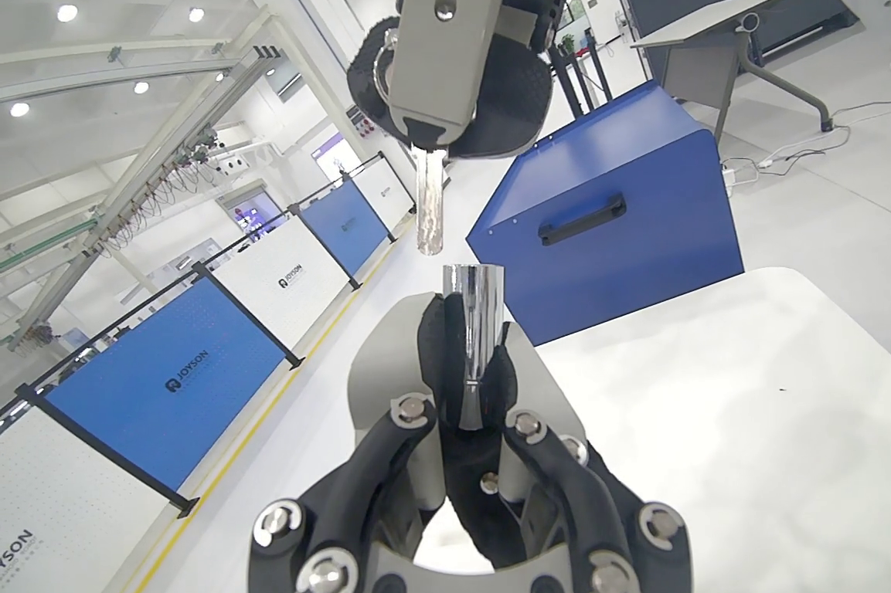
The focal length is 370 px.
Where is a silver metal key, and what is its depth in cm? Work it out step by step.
Position in the image: (430, 205)
Opposite edges: (425, 255), (428, 152)
Size in the image = sqrt((428 - 425)^2 + (255 - 152)^2) = 103 px
Physical size ≈ 2.9 cm
Depth = focal length * physical size / size in the image = 370 * 2.9 / 103 = 10.4 cm
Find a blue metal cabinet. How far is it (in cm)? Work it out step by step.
Position in the image: (610, 221)
Opposite edges: (477, 256), (720, 168)
Size in the image = sqrt((720 - 477)^2 + (256 - 168)^2) = 258 px
Physical size ≈ 40.4 cm
Depth = focal length * physical size / size in the image = 370 * 40.4 / 258 = 57.9 cm
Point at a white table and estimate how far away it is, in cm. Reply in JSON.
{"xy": [773, 421], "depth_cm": 36.6}
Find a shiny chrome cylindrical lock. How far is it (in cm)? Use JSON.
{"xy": [473, 337], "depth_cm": 11.0}
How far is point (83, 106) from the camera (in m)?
3.722
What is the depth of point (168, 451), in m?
2.651
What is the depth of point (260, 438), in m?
2.752
